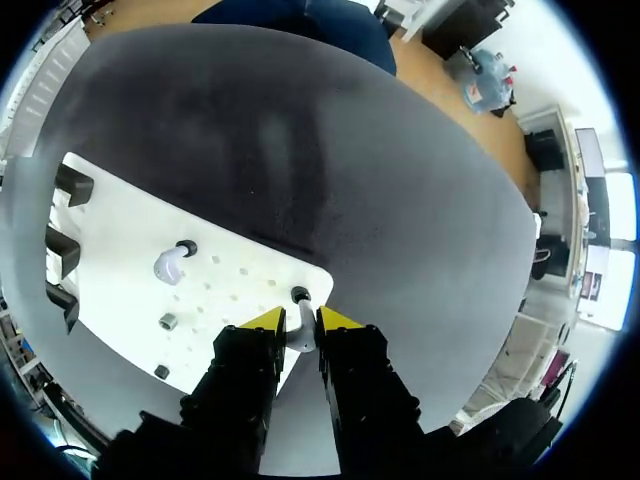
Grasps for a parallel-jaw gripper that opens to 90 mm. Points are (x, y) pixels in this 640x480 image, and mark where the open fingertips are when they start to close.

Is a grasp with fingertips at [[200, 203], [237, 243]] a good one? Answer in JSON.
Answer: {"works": false, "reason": "misses"}

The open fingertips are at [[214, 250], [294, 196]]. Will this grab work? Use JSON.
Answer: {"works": false, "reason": "misses"}

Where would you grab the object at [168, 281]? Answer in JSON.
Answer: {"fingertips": [[159, 250], [207, 264]]}

